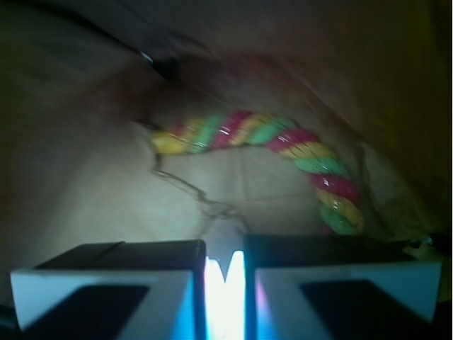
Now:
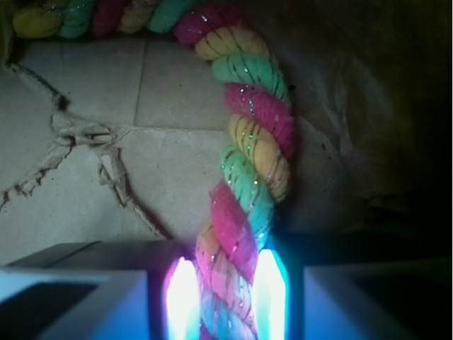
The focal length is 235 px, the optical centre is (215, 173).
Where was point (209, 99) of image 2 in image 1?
[286, 179]
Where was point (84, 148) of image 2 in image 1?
[222, 219]
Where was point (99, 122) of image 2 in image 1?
[226, 202]
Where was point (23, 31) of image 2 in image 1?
[164, 154]
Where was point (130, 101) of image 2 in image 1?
[241, 187]
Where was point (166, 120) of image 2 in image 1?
[265, 195]
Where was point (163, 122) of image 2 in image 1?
[263, 197]
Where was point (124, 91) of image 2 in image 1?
[235, 181]
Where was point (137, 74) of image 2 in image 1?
[240, 170]
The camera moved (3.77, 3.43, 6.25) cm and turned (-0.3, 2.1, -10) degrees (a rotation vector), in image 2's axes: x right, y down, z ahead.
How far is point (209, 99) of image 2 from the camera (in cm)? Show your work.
Same point in image 1: (286, 179)
Lens distortion: small
With the camera's turn undone = (286, 179) rotated by (0.3, -2.1, 10) degrees = (275, 189)
Shift in y = 189 - 99 = 90 px
Pixels from centre = 189 - 173 = 16 px
Depth = (focal length * move down - pixels from centre * move ahead) / shift = (235 * 3.43 - 16 * 6.25) / 90 = (806.05 - 100) / 90 = 706.05 / 90 = 7.8 cm
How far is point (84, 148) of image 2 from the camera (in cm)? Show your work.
Same point in image 1: (222, 219)
Lens distortion: small
With the camera's turn undone = (222, 219) rotated by (0.3, -2.1, 10) degrees = (205, 218)
Shift in x = 205 - 84 = 121 px
Pixels from centre = 205 - 215 = -10 px
Depth = (focal length * move right - pixels from centre * move ahead) / shift = (235 * 3.77 - (-10) * 6.25) / 121 = (885.95 - (-62.5)) / 121 = 948.45 / 121 = 7.8 cm
